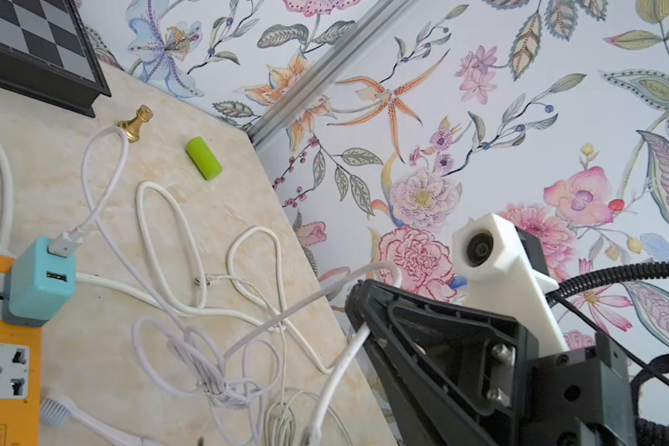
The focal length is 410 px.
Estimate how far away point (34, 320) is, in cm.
27.1
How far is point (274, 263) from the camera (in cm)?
65.6
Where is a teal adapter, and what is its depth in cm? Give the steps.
Pixel: (43, 274)
Edge pixels: (12, 264), (61, 307)
Span in pixels = √((61 − 12)² + (307 − 264)²) = 65 px
Real span ≈ 4.3 cm
Depth = focal length × real span ÷ span in pixels = 410 × 4.3 ÷ 65 = 27.1 cm
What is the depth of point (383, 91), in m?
0.803
